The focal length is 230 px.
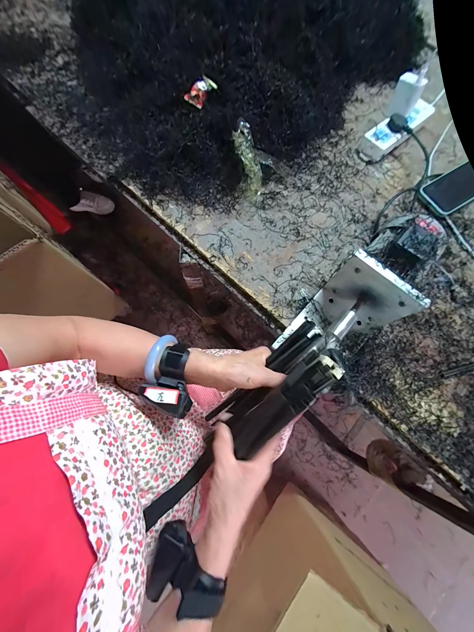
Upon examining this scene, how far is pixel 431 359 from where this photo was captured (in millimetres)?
405

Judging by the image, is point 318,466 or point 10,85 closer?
point 10,85

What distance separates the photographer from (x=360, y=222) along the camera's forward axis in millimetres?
479

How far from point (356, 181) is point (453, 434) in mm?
505

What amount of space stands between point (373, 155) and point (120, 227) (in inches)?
48.48

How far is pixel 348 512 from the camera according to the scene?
996 mm

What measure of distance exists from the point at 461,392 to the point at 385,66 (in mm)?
759

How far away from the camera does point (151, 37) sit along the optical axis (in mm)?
485

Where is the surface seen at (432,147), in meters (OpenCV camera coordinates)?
(0.449, -0.387, 0.540)

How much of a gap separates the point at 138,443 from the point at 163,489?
6.7 centimetres

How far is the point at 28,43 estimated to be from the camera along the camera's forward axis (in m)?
0.602

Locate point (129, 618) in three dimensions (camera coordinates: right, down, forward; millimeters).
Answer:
(-85, 239, 186)

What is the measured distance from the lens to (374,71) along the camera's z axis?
57.2 cm

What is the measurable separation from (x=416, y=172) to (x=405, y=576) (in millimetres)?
1471

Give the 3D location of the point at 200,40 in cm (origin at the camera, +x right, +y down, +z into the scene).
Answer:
(-6.9, -52.0, 44.4)

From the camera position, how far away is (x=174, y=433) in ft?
1.171

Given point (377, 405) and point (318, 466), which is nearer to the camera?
point (377, 405)

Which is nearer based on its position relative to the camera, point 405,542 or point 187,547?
point 187,547

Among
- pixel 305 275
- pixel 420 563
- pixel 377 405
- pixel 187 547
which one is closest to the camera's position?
pixel 187 547

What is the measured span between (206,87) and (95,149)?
263 mm

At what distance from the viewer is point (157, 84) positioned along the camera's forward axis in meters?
0.487

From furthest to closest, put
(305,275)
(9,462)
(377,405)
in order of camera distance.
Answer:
(305,275) → (377,405) → (9,462)

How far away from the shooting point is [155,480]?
302mm
